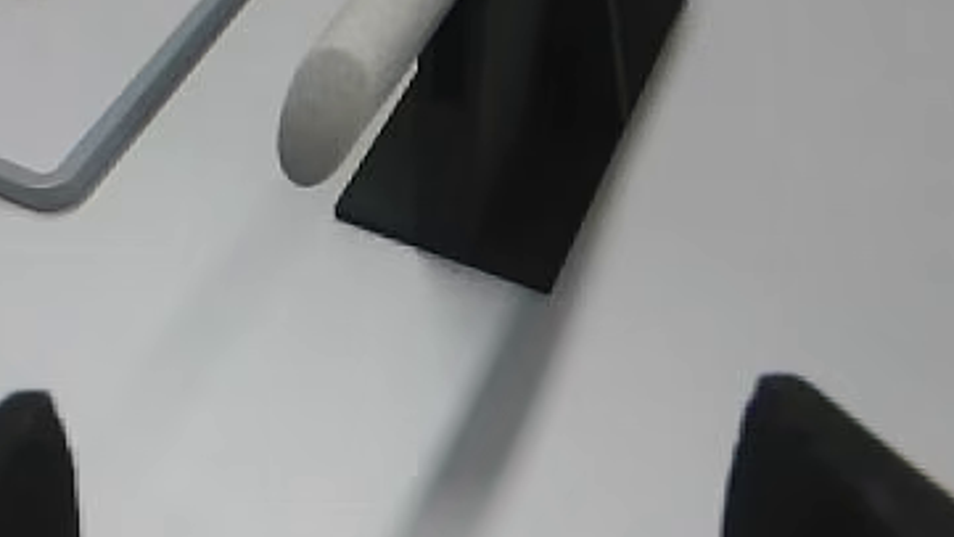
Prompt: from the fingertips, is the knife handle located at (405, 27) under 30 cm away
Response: yep

